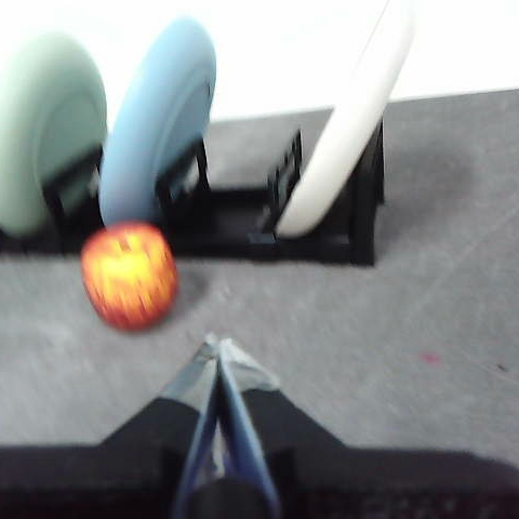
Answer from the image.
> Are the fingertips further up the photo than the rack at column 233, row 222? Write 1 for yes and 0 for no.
0
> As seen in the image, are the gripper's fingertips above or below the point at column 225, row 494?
above
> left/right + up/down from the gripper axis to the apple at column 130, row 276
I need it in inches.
left by 2.4 in, then down by 2.4 in
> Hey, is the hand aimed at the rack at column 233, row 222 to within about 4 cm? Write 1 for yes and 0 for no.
0
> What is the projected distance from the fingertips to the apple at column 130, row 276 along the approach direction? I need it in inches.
approximately 7.6 in
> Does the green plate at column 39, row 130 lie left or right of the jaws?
left
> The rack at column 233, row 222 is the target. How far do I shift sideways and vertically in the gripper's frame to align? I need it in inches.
right by 0.6 in, then down by 2.7 in
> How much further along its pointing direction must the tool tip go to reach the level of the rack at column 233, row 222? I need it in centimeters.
approximately 34.5 cm
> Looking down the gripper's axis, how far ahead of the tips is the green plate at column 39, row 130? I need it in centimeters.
approximately 31.8 cm
